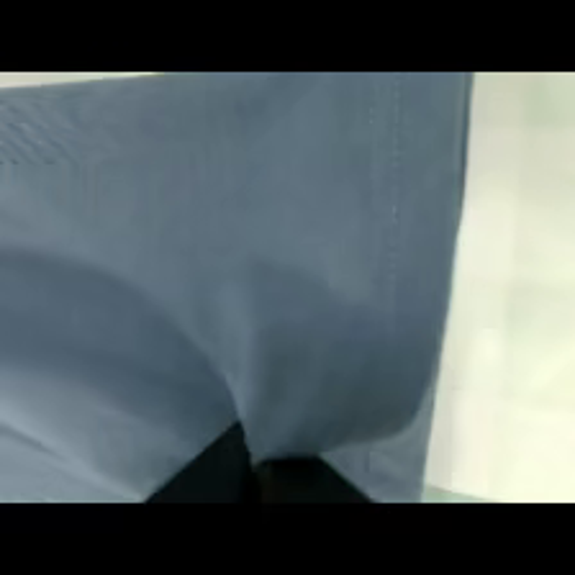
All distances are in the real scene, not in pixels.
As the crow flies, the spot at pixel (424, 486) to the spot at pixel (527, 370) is 67 millimeters.
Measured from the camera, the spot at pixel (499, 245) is 170 millimeters away.
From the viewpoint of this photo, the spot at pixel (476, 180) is 165 millimeters away.
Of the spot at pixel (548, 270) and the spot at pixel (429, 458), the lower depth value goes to the spot at pixel (548, 270).
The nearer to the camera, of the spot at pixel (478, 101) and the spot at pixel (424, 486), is the spot at pixel (478, 101).
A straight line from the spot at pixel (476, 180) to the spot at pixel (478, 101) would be 21 millimeters long.
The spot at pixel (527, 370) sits 184 millimeters from the camera.
